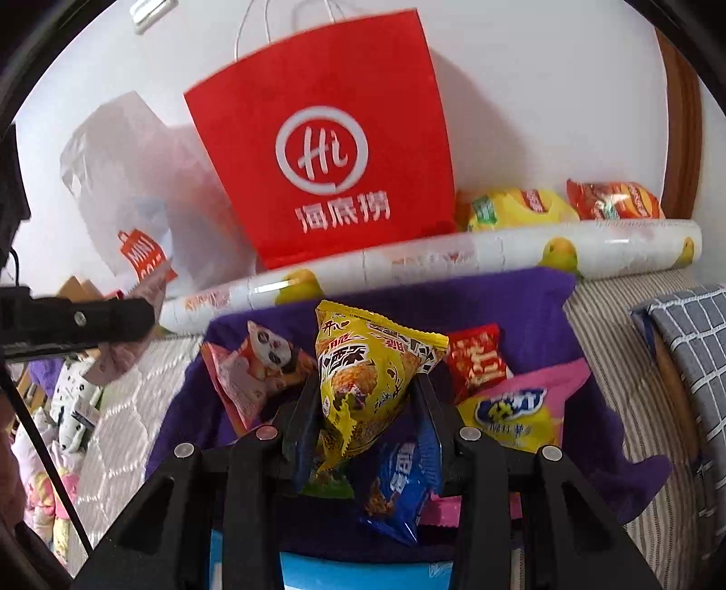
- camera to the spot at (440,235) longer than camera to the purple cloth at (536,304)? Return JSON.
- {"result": true}
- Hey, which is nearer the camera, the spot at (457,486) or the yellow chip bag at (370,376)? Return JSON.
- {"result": "spot at (457,486)"}
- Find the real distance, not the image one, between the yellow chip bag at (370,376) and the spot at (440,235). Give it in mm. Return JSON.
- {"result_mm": 211}
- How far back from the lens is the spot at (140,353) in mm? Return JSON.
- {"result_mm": 93}
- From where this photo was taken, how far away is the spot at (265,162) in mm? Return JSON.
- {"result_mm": 224}
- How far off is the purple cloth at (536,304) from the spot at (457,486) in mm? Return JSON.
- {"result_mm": 183}
